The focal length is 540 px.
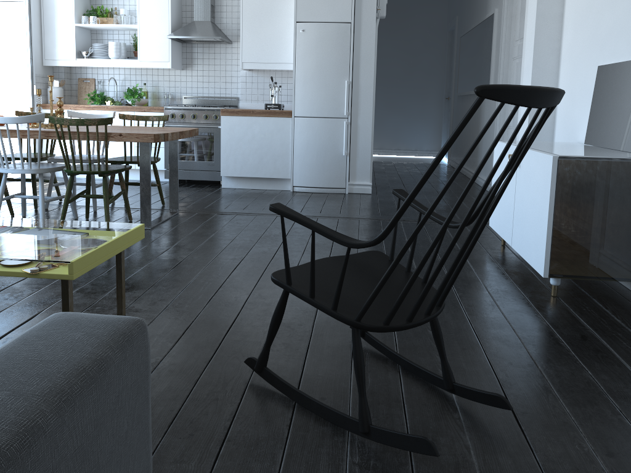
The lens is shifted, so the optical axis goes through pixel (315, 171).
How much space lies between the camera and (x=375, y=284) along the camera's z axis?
180 cm

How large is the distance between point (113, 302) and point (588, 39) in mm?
3351

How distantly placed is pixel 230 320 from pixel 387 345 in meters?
0.69

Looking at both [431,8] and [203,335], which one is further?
[431,8]

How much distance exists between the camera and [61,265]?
1932 mm

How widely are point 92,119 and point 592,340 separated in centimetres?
325

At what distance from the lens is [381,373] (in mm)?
1937

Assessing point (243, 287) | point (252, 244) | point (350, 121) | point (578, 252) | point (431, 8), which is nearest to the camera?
point (243, 287)

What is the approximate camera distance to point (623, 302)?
2.73 meters

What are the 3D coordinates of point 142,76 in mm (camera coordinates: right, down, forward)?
(-2162, -1191, 6788)

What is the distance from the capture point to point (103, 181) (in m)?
3.91

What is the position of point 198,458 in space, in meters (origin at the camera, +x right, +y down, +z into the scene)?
(-0.31, 0.77, 1.45)

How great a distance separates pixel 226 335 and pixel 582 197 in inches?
247

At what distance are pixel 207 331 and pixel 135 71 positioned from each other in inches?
207

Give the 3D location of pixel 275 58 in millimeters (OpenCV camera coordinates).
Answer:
(-453, -1269, 6091)

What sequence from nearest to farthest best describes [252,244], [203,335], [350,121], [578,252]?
[203,335] → [252,244] → [350,121] → [578,252]

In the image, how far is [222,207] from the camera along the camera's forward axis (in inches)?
194

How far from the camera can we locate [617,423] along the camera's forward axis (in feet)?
5.46

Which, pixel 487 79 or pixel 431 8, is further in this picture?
pixel 431 8

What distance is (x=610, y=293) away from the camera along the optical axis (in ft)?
9.38

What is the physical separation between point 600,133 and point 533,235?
0.92m

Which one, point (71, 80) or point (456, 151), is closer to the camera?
point (71, 80)

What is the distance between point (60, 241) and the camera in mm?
5872
